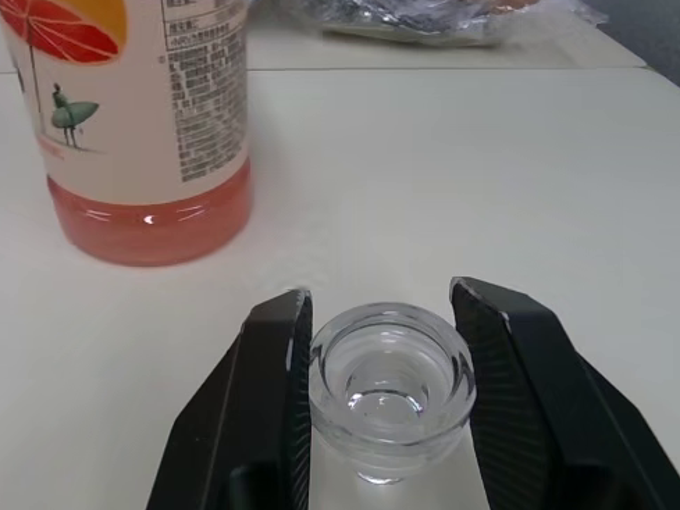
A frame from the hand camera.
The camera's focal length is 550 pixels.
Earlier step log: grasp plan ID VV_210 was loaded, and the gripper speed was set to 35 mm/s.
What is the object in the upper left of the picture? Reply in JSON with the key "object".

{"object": "bottle of pink drink"}

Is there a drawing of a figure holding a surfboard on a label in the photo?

Yes

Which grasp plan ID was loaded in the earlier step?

VV_210

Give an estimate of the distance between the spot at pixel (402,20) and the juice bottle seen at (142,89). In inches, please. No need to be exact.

8

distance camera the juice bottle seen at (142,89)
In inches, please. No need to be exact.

5

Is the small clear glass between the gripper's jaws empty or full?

It looks empty

